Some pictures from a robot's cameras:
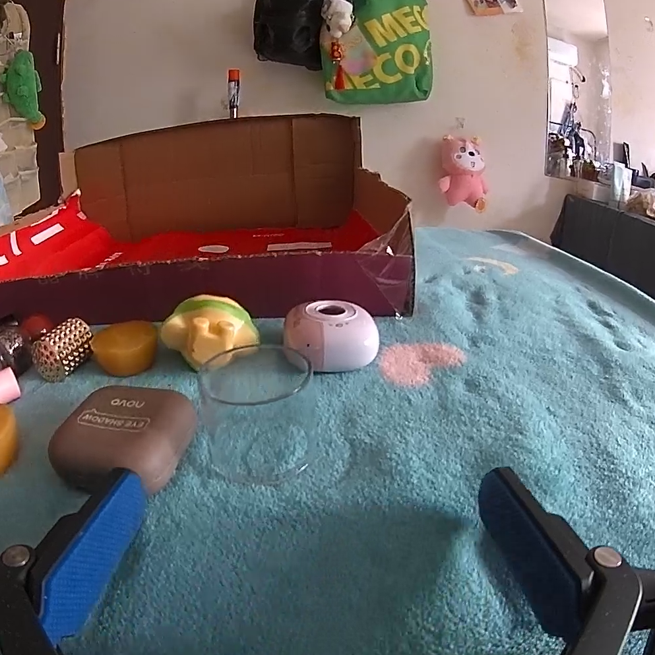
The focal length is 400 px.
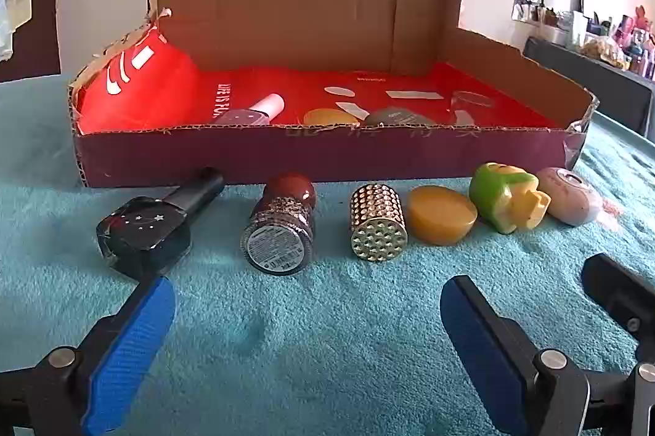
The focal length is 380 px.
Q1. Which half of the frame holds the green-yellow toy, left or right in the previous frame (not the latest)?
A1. left

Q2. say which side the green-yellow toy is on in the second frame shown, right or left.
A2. right

